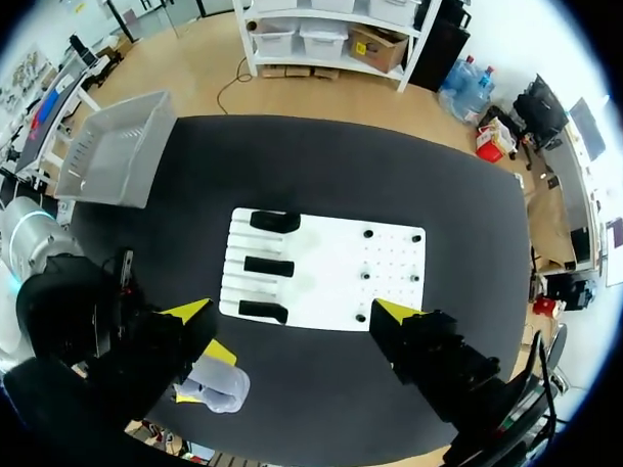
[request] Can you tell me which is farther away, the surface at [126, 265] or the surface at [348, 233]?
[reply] the surface at [348, 233]
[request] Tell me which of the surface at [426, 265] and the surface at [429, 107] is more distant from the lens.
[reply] the surface at [429, 107]
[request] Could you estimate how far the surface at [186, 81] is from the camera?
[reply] 1.284 meters
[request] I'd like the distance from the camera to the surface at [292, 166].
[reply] 0.329 meters
